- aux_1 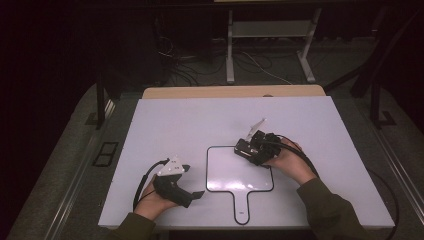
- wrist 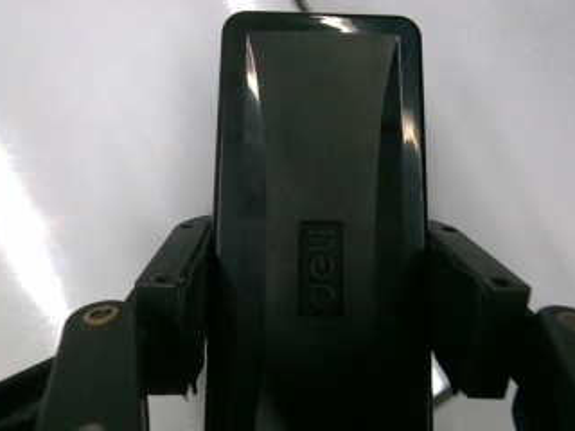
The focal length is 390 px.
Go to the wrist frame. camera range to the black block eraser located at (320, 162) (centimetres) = 8.0
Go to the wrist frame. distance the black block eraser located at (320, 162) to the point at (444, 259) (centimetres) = 3.0
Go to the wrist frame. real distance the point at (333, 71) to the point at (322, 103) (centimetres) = 0.8
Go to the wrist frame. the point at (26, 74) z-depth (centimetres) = 11.2
